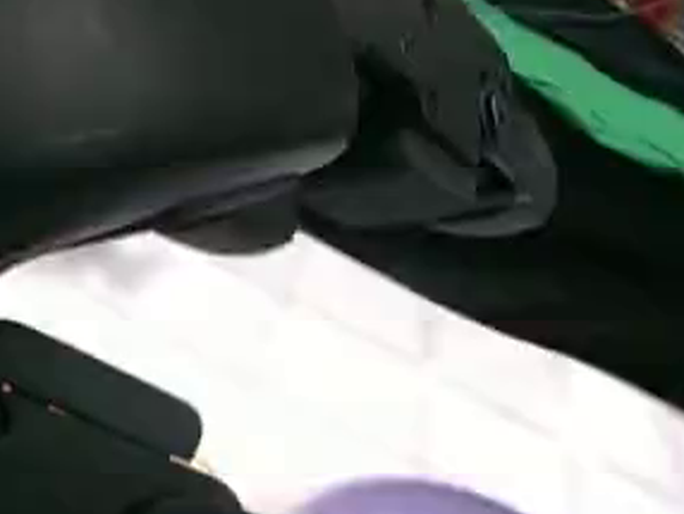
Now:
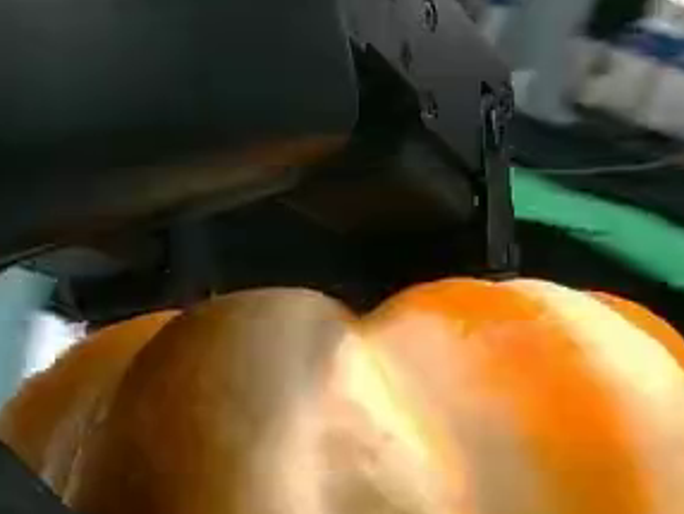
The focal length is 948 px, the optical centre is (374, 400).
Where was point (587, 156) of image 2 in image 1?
out of view
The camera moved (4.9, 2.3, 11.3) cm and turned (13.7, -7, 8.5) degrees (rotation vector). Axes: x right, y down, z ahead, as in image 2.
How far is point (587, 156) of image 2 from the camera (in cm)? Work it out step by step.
Match in image 1: out of view, so can't triangulate
Estimated depth ≈ 86.5 cm
